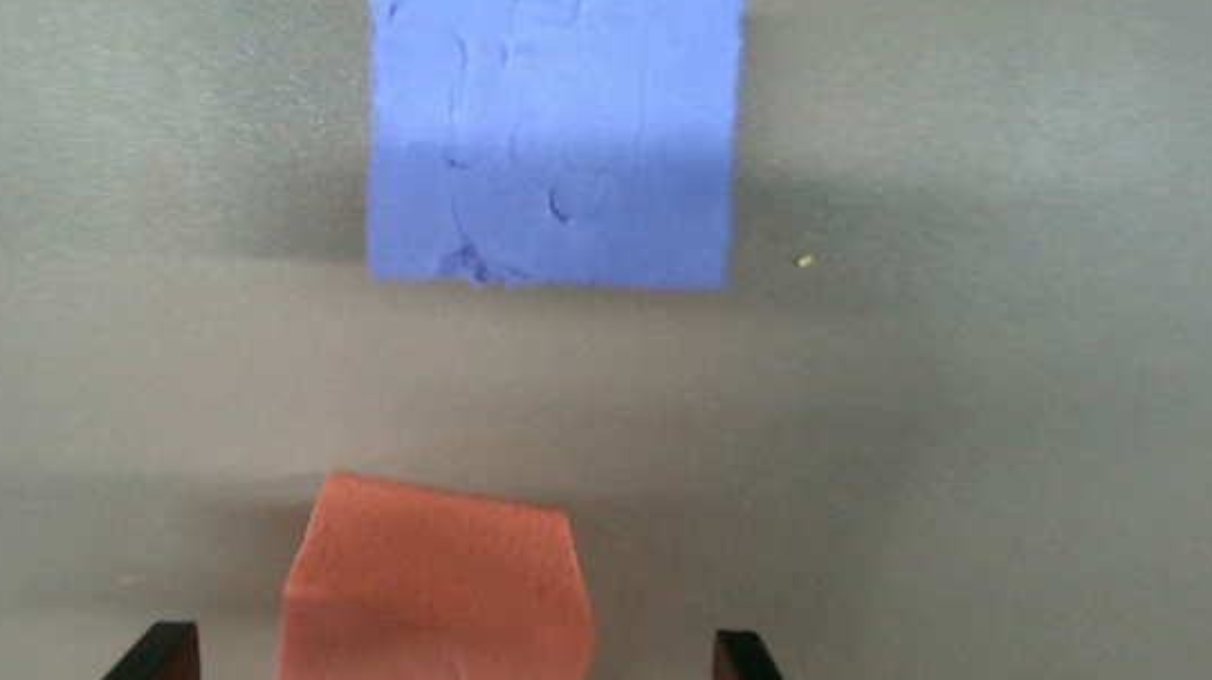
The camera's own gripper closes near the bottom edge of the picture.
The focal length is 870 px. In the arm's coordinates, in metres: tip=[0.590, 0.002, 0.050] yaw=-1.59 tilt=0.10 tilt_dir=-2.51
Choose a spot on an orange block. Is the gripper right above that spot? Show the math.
Orange block: pixel (436, 584)
Going straight down, the gripper lands at: (457, 675)
Error right in the image ≈ -0.003 m
Error up in the image ≈ 0.013 m
Image right, in the arm's axes = (cos(yaw), sin(yaw)) = (cos(-1.59), sin(-1.59)) = (-0.019, -1.000)
Image up, in the arm's axes = (-sin(yaw), cos(yaw)) = (1.000, -0.019)
Move = error right × image right + error up × image up = -0.003 × (-0.019, -1.000) + 0.013 × (1.000, -0.019) = (0.013, 0.003) m
New position = tip + move = (0.590, 0.002) + (0.013, 0.003) = (0.603, 0.005) m
Length of the move = √(0.013² + 0.003²) = 0.013 m
Lined up (within 0.02 m)? 0.013 < 0.02, so yes
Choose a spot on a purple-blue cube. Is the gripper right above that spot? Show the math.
Purple-blue cube: pixel (557, 97)
Going straight down, the gripper lands at: (457, 675)
Error right in the image ≈ 0.020 m
Error up in the image ≈ 0.105 m
Image right, in the arm's axes = (cos(yaw), sin(yaw)) = (cos(-1.59), sin(-1.59)) = (-0.019, -1.000)
Image up, in the arm's axes = (-sin(yaw), cos(yaw)) = (1.000, -0.019)
Move = error right × image right + error up × image up = 0.020 × (-0.019, -1.000) + 0.105 × (1.000, -0.019) = (0.105, -0.022) m
New position = tip + move = (0.590, 0.002) + (0.105, -0.022) = (0.695, -0.020) m
Length of the move = √(0.105² + (-0.022)²) = 0.107 m
Lined up (within 0.02 m)? 0.107 ≥ 0.02, so no
